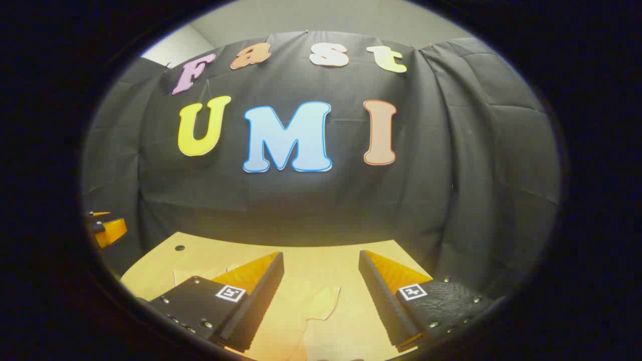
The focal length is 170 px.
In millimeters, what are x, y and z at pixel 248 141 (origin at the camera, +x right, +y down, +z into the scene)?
(-335, -220, 652)

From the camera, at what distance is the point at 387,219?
67.2 centimetres

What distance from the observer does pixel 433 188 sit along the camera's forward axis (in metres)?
0.63

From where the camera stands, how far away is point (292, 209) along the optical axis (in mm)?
660

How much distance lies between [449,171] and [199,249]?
1244mm

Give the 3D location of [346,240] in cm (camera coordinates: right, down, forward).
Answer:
(11.1, 28.7, 67.7)

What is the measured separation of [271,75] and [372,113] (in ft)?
1.87

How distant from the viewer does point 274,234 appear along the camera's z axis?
26.22 inches

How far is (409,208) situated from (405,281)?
0.67 meters

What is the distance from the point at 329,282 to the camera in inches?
16.63

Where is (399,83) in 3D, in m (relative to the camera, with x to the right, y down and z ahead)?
(0.409, -0.602, 0.619)

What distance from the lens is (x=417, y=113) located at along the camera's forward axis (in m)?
0.62

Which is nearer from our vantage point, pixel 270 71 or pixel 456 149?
pixel 456 149

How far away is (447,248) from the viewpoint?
21.12 inches

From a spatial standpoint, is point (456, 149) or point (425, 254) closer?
point (456, 149)

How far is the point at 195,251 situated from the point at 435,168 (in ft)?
3.86

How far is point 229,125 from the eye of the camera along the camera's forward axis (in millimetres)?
627

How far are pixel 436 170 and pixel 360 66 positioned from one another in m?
0.72

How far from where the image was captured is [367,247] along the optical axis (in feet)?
2.03

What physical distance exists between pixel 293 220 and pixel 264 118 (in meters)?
0.54
